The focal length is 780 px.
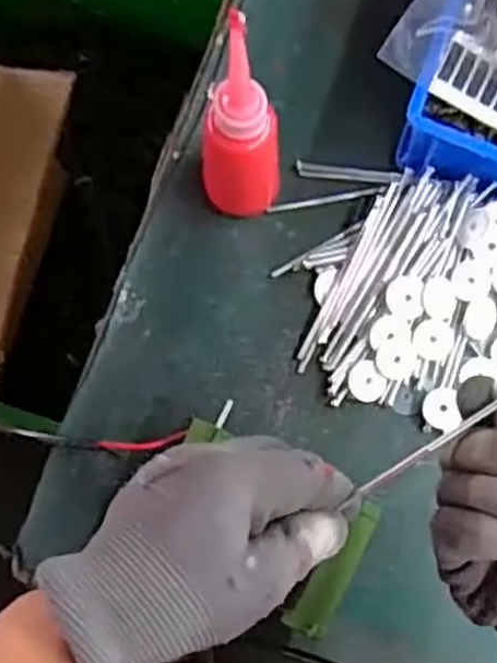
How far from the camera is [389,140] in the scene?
58.4cm

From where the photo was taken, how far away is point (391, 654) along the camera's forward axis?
480mm

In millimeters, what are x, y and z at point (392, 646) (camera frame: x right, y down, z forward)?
(94, 206, 482)

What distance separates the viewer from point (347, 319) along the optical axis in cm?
54.0

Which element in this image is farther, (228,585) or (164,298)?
(164,298)

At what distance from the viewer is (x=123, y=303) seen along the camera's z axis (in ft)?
1.802

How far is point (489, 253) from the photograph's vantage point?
0.543 meters

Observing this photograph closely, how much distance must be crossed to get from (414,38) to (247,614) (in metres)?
0.391

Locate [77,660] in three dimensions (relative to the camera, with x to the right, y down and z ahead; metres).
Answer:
(-0.061, 0.116, 0.268)

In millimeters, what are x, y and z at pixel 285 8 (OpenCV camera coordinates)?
(30, -214, 603)

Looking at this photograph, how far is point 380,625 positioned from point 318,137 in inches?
13.30

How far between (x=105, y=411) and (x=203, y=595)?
10.47 inches

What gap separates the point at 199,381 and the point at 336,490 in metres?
0.221

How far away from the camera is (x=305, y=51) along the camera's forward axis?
592 millimetres

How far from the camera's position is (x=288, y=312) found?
1.802ft

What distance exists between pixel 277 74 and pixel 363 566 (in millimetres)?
339

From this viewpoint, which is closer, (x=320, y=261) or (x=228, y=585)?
(x=228, y=585)

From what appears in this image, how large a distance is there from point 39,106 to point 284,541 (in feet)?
2.100

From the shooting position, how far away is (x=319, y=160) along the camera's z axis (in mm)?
581

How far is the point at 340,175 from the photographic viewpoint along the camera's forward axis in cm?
58.0
